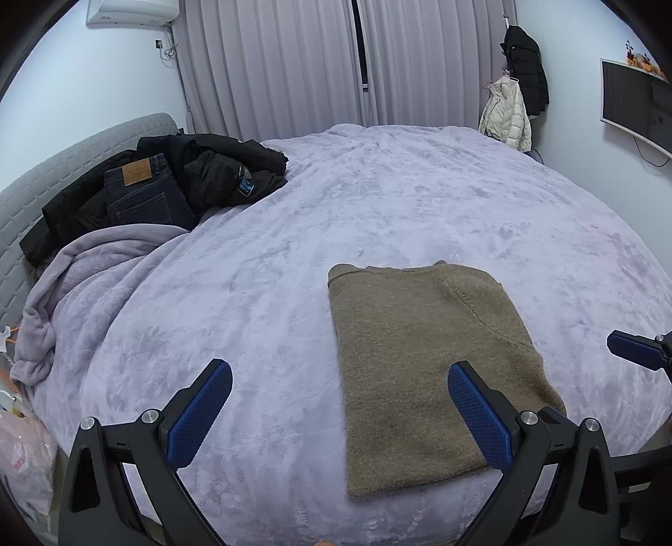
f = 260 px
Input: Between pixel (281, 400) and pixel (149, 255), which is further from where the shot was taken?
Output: Pixel (149, 255)
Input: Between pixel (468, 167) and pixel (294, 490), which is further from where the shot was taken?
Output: Pixel (468, 167)
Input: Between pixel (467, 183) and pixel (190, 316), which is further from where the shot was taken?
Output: Pixel (467, 183)
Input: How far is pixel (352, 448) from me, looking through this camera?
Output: 17.8 cm
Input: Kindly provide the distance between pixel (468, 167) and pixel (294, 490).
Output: 89.6 cm
